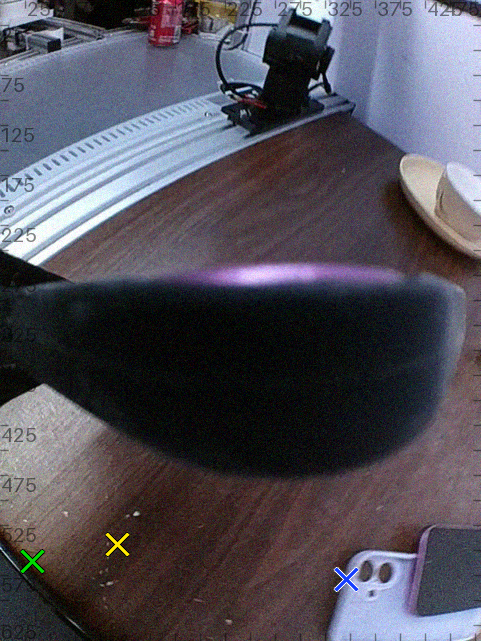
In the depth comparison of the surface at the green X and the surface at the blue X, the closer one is the surface at the green X.
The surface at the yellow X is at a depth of 163 millimetres.
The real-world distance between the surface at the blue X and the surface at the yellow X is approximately 148 millimetres.
